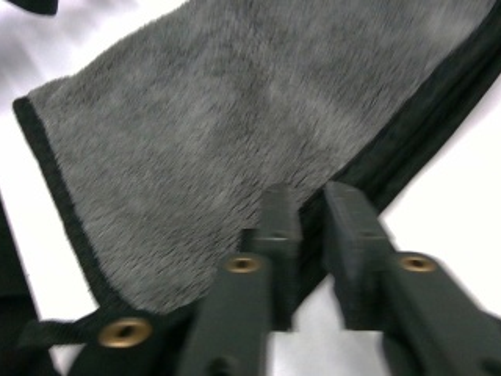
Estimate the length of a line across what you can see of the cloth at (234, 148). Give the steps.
Real size ≈ 16.9 cm
Opposite edges: (44, 175), (463, 117)
Size in pixels = sqrt((463 - 44)^2 + (175 - 117)^2) = 423 px
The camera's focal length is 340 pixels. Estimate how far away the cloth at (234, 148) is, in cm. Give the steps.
Distance = focal length * real size / size in pixels = 340 * 16.9 / 423 = 13.6 cm
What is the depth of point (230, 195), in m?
0.103
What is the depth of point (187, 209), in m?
0.107
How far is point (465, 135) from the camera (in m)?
0.134
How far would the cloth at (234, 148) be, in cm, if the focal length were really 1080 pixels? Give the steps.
Distance = focal length * real size / size in pixels = 1080 * 16.9 / 423 = 43.1 cm
